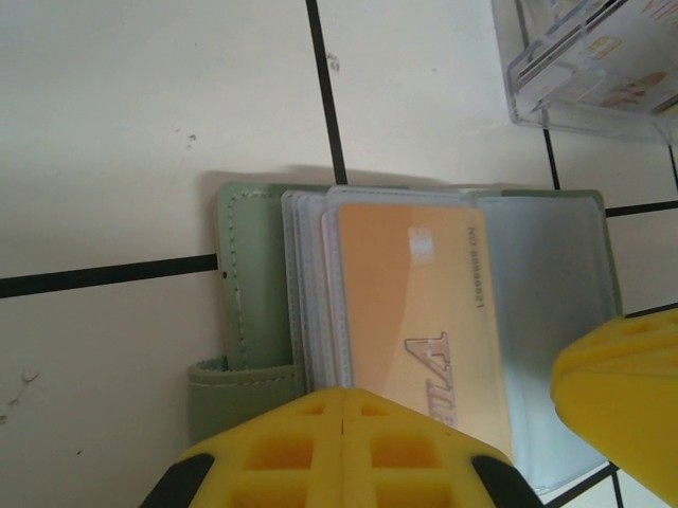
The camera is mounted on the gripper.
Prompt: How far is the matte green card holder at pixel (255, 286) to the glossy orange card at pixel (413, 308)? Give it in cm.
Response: Roughly 4.2cm in a straight line.

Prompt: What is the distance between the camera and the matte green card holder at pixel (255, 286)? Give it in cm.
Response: Depth: 10.4cm.

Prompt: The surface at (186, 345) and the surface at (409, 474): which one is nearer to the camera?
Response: The surface at (409, 474) sits closer.

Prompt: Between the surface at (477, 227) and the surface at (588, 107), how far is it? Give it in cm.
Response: It comes to 9.7cm.

